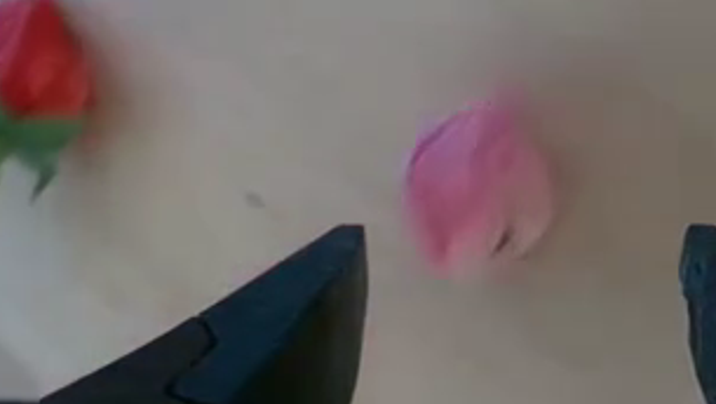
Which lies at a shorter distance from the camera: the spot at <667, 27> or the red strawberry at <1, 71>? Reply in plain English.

The spot at <667, 27> is in front.

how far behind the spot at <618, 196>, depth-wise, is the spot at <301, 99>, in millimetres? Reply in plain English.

That's about 24 millimetres.

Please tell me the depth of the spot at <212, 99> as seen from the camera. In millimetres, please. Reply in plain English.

I'd estimate 165 millimetres.

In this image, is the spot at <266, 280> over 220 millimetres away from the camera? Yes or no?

No

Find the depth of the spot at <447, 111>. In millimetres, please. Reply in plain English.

The spot at <447, 111> sits about 144 millimetres away.

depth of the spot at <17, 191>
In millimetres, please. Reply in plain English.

Approximately 193 millimetres.

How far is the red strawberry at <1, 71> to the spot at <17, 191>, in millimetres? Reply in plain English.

It comes to 44 millimetres.

